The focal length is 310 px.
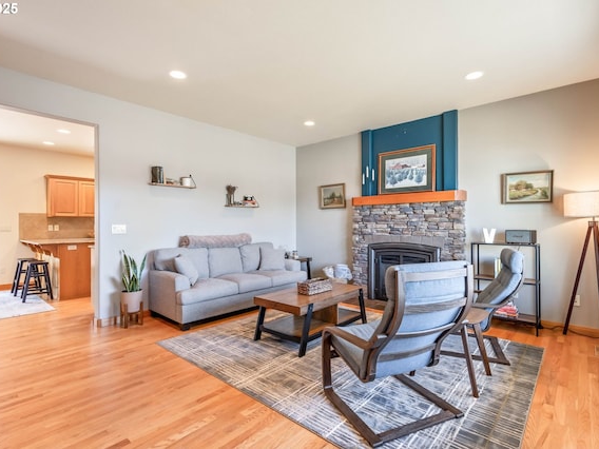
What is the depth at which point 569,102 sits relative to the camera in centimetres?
348

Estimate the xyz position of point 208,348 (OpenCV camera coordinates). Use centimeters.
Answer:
(-90, 123, 312)

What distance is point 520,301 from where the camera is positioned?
3.79 meters

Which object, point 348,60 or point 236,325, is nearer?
point 348,60

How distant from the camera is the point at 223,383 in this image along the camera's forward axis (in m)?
2.46

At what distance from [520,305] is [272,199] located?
4185mm

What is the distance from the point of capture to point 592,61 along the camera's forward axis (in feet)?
9.64

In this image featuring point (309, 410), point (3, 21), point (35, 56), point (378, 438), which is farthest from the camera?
point (35, 56)

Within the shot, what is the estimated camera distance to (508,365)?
2.65 metres

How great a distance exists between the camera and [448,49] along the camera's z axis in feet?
8.96

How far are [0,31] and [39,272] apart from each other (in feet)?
15.1

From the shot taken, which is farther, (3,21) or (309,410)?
(3,21)

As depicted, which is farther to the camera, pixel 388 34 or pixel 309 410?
pixel 388 34

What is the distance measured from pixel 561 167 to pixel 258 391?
4.02 m

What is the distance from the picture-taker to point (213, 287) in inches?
154

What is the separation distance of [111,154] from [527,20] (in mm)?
4425

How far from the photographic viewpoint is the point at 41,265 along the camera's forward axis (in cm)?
566

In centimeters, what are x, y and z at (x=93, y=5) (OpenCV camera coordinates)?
(-144, -153, 223)

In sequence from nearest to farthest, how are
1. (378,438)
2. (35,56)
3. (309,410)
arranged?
(378,438) → (309,410) → (35,56)

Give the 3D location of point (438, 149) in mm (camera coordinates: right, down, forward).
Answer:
(2004, -1089, 4464)

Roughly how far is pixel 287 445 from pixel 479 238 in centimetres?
358

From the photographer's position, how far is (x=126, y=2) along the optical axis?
7.22 ft

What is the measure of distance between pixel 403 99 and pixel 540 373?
10.5 ft
